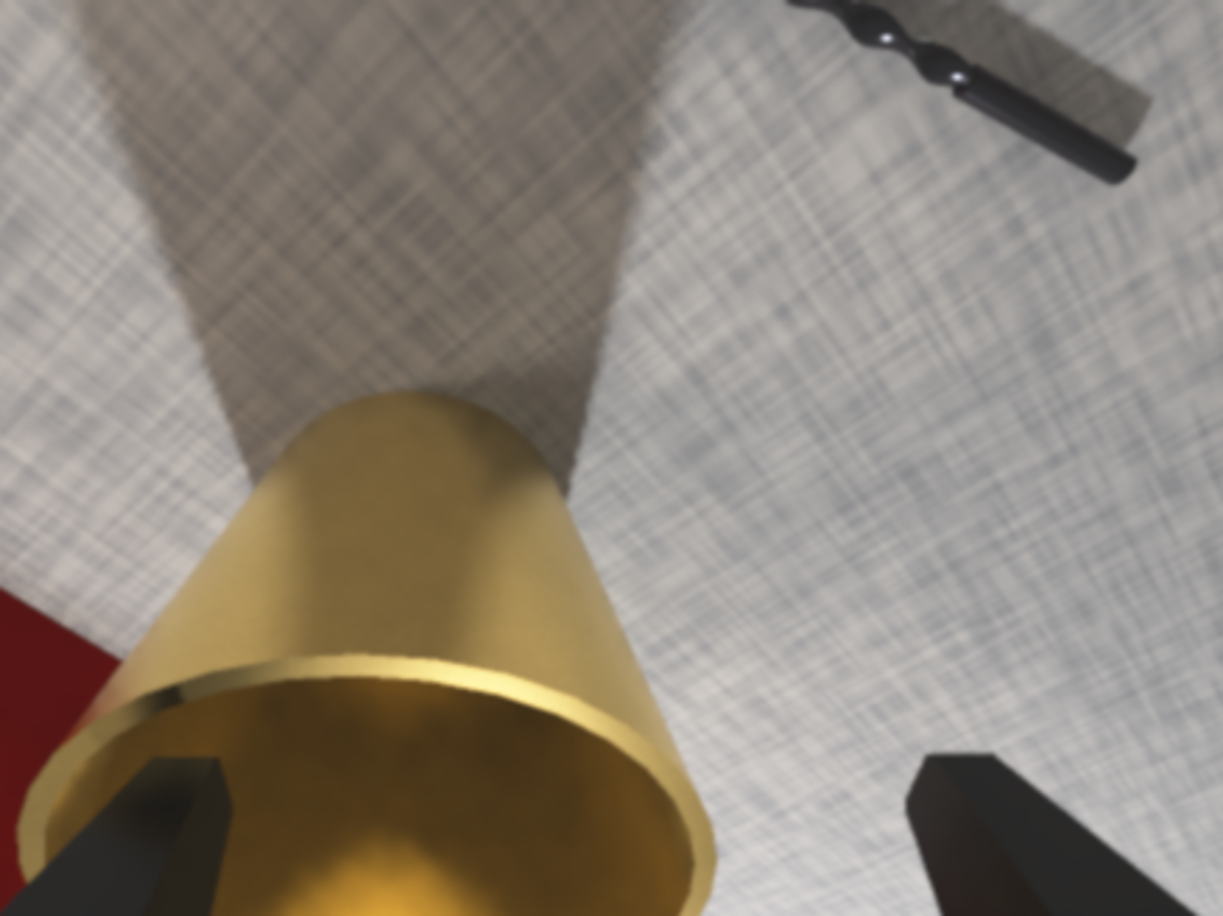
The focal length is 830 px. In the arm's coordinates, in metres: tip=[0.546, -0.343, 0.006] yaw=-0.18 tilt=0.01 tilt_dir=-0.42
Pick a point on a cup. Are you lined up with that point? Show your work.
Cup: at (406, 777)
Where the gripper would land: (543, 520)
Gap right in the picture ≈ -0.026 m
Gap up in the picture ≈ -0.056 m
Picture right, in the arm's axes = (cos(yaw), sin(yaw)) = (cos(-0.18), sin(-0.18)) = (0.984, -0.179)
Picture up, in the arm's axes = (-sin(yaw), cos(yaw)) = (0.179, 0.984)
Move = gap right * picture right + gap up * picture up = -0.026 * (0.984, -0.179) + (-0.056) * (0.179, 0.984) = (-0.036, -0.050) m
New position = tip + move = (0.546, -0.343) + (-0.036, -0.050) = (0.510, -0.393) m
Distance to move = sqrt((-0.036)^2 + (-0.050)^2) = 0.062 m
Lined up (within 0.02 m)? 0.062 >= 0.02, so no
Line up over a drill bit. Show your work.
Drill bit: at (984, 90)
Where the gripper would land: (543, 520)
Gap right in the picture ≈ 0.068 m
Gap up in the picture ≈ 0.065 m
Picture right, in the arm's axes = (cos(yaw), sin(yaw)) = (cos(-0.18), sin(-0.18)) = (0.984, -0.179)
Picture up, in the arm's axes = (-sin(yaw), cos(yaw)) = (0.179, 0.984)
Move = gap right * picture right + gap up * picture up = 0.068 * (0.984, -0.179) + 0.065 * (0.179, 0.984) = (0.079, 0.052) m
New position = tip + move = (0.546, -0.343) + (0.079, 0.052) = (0.625, -0.291) m
Distance to move = sqrt(0.079^2 + 0.052^2) = 0.095 m
Lined up to begin with (within 0.02 m)? 0.095 >= 0.02, so no
